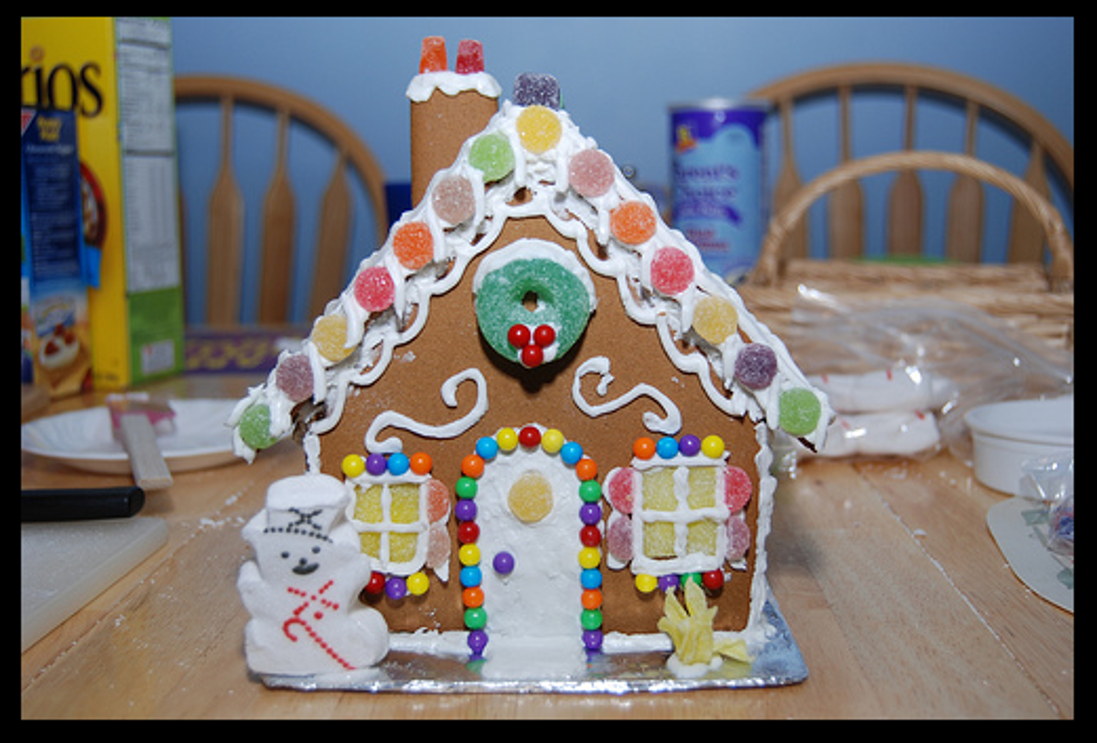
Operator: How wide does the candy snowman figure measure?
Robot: 4.5 cm
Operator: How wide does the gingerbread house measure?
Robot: 19.1 cm
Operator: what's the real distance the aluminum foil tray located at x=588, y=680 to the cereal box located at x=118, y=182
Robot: 56.2 cm
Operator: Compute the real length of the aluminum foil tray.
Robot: 19.4 cm
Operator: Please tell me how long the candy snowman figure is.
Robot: 7.1 cm
